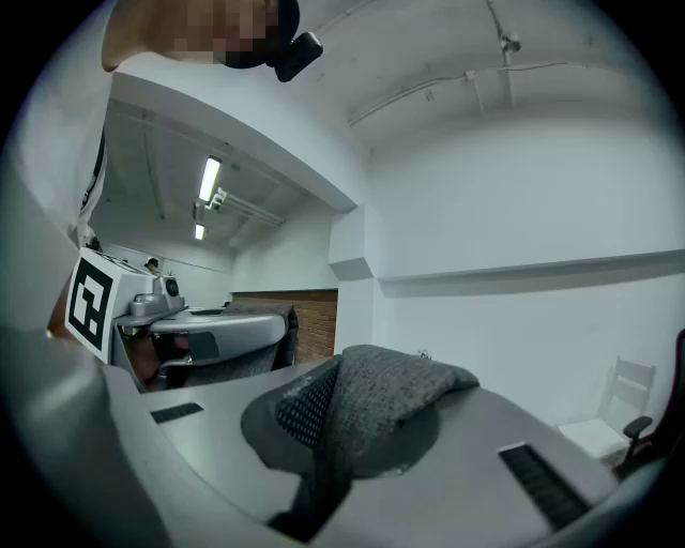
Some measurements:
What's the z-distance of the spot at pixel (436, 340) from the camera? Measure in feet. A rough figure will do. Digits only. 4
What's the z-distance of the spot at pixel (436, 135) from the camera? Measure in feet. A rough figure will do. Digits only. 4
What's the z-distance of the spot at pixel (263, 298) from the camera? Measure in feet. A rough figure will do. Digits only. 11
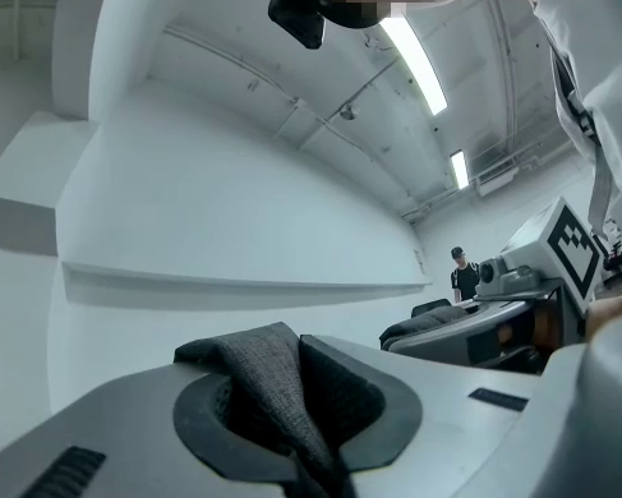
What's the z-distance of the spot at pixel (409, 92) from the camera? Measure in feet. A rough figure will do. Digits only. 7
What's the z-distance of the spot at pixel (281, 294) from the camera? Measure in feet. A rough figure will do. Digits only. 5
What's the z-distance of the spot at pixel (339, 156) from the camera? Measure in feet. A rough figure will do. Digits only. 9
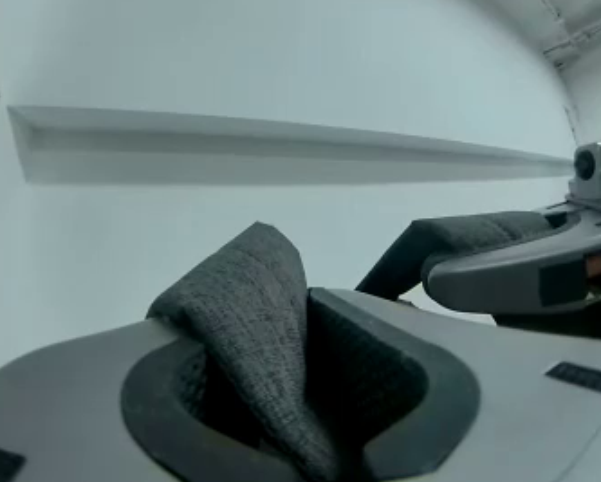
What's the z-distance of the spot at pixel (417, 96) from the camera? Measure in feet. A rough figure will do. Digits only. 3
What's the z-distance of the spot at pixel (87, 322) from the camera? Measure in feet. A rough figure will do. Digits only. 2
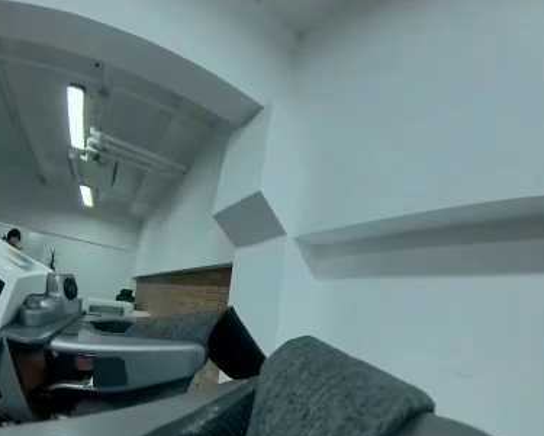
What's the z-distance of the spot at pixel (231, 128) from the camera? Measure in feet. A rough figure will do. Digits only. 7
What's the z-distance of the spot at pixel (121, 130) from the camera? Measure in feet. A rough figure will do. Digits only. 9
